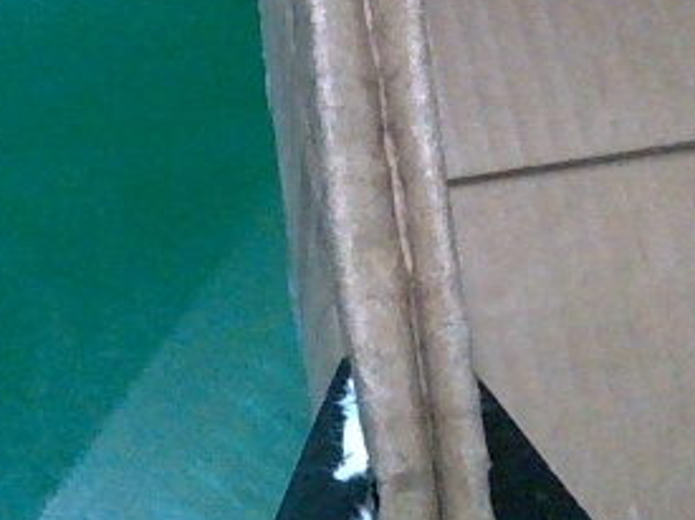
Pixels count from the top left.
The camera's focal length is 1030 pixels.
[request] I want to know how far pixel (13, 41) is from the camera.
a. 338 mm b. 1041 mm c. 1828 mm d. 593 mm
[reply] d
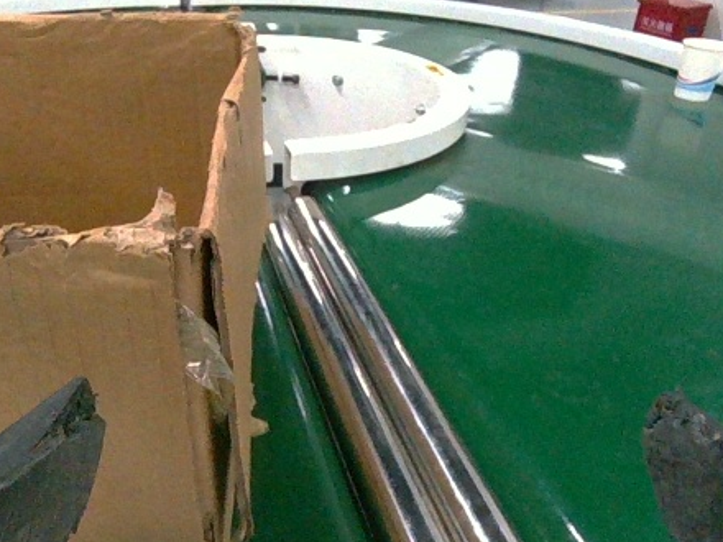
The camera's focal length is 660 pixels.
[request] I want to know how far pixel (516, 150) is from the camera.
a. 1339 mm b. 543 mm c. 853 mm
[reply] c
